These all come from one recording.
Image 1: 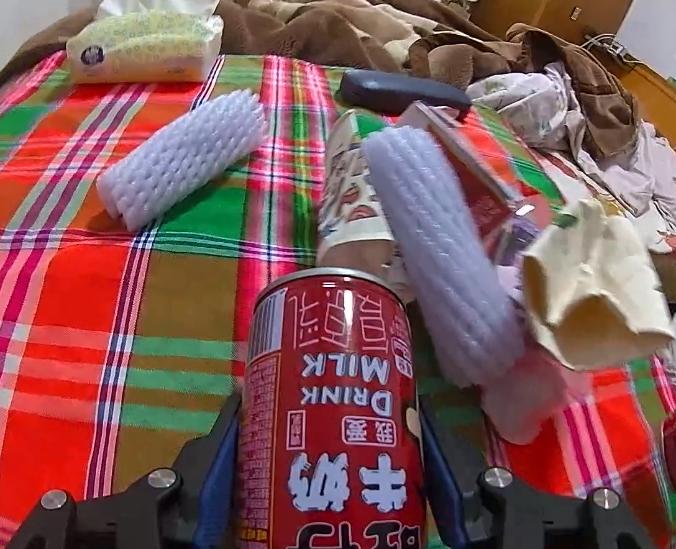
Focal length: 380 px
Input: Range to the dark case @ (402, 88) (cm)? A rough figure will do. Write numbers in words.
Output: thirty-three centimetres
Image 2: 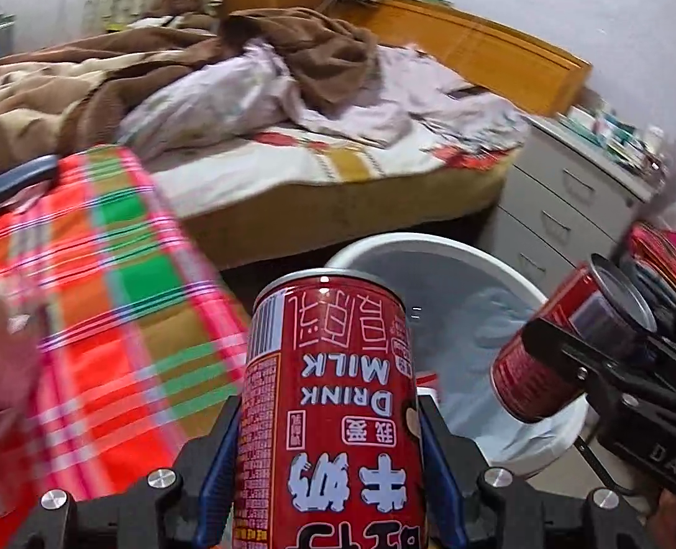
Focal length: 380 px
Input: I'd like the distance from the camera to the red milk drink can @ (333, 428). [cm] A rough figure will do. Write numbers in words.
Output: eight centimetres
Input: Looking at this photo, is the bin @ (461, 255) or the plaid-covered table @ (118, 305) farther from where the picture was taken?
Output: the bin
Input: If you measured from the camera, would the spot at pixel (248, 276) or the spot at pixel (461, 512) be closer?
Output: the spot at pixel (461, 512)
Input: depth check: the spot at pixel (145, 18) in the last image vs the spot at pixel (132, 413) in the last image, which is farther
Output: the spot at pixel (145, 18) in the last image
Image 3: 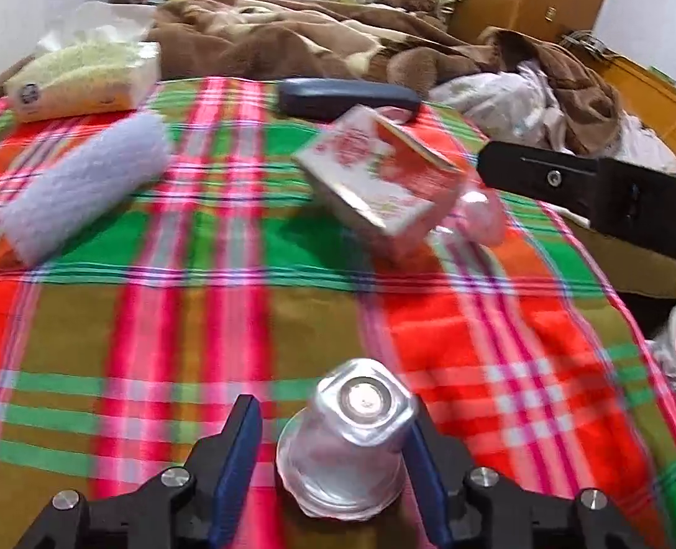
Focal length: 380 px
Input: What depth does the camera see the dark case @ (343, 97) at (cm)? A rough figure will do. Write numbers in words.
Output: thirty-one centimetres
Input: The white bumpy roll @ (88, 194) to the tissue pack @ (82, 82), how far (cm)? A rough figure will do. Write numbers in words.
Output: eighteen centimetres
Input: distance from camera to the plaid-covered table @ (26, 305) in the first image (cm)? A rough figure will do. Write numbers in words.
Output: thirteen centimetres
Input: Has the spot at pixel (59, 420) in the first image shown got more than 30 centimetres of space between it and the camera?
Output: no
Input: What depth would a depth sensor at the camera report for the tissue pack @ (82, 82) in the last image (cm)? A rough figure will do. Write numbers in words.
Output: twenty-four centimetres
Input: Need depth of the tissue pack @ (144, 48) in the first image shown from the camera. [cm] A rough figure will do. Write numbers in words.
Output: twenty-five centimetres
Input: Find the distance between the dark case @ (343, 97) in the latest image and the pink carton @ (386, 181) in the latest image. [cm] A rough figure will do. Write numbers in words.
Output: eighteen centimetres
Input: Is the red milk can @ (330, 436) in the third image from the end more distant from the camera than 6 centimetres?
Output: yes
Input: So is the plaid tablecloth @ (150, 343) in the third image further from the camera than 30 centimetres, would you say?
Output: no
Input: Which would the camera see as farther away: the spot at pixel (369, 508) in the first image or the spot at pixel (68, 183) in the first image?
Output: the spot at pixel (68, 183) in the first image
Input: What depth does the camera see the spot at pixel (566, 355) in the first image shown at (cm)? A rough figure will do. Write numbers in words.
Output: thirteen centimetres
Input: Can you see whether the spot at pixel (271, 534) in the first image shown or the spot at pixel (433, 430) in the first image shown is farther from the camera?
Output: the spot at pixel (433, 430) in the first image shown
